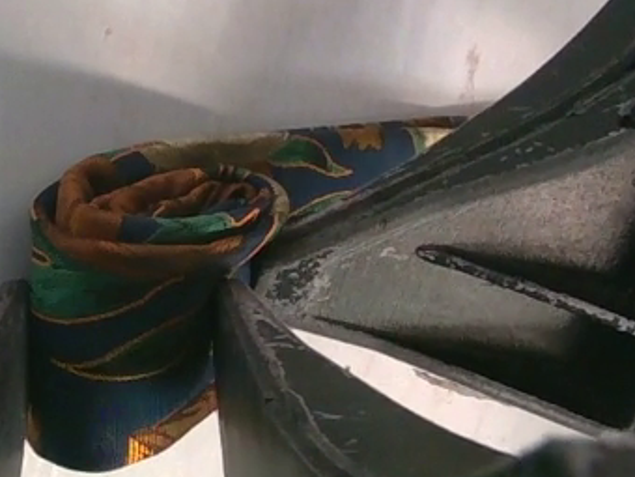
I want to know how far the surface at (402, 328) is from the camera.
174 mm
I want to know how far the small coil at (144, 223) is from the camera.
128 mm
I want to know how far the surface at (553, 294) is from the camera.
168 mm
